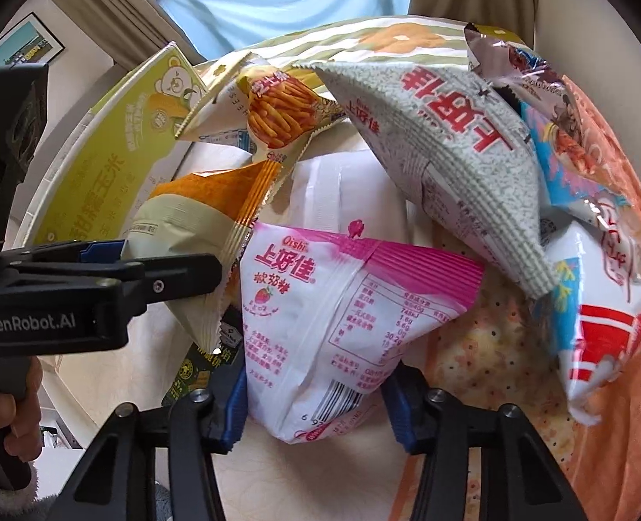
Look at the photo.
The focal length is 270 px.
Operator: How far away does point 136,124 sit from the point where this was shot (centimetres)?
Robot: 20.4 centimetres
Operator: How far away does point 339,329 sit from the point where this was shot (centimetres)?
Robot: 8.8 centimetres
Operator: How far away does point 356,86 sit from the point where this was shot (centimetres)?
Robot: 8.9 centimetres
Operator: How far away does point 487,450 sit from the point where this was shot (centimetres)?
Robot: 5.8 centimetres
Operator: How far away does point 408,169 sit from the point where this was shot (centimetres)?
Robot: 10.9 centimetres
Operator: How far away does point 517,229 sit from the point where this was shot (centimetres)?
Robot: 6.9 centimetres
